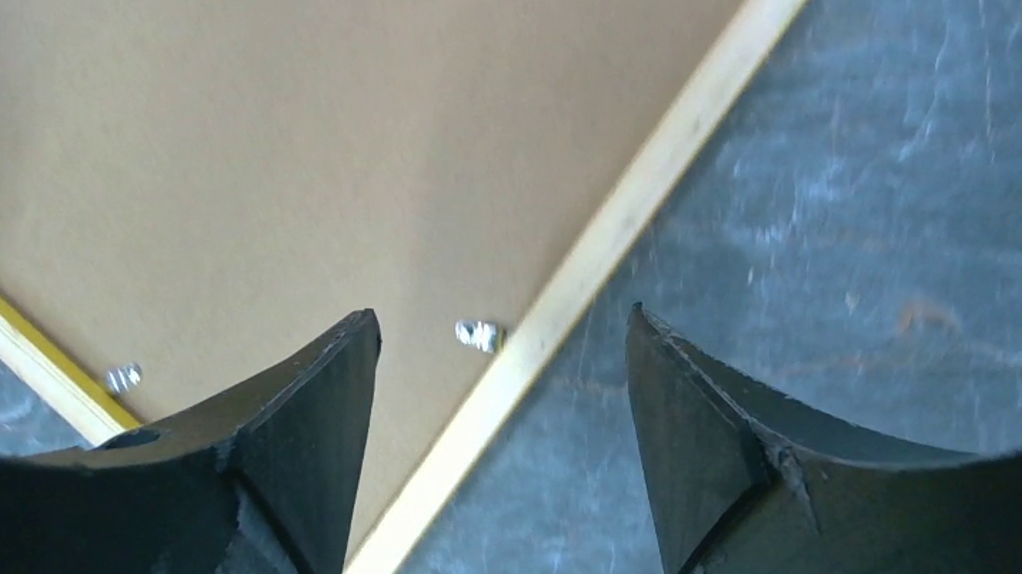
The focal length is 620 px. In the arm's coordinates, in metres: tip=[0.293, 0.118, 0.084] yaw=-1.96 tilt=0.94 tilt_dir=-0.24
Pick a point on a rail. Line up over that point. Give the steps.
Rail: pixel (677, 139)
Going straight down, the gripper lands at: (545, 307)
Gap right in the image: about 0.046 m
Gap up in the image: about 0.059 m
Image right, in the arm's axes = (cos(yaw), sin(yaw)) = (cos(-1.96), sin(-1.96)) = (-0.379, -0.925)
Image up, in the arm's axes = (-sin(yaw), cos(yaw)) = (0.925, -0.379)
Move = gap right * image right + gap up * image up = 0.046 * (-0.379, -0.925) + 0.059 * (0.925, -0.379) = (0.037, -0.065) m
Target = tip + move = (0.293, 0.118) + (0.037, -0.065) = (0.330, 0.053) m
Length of the move = sqrt(0.037^2 + (-0.065)^2) = 0.075 m
Already lined up (within 0.02 m)? 0.075 >= 0.02, so no
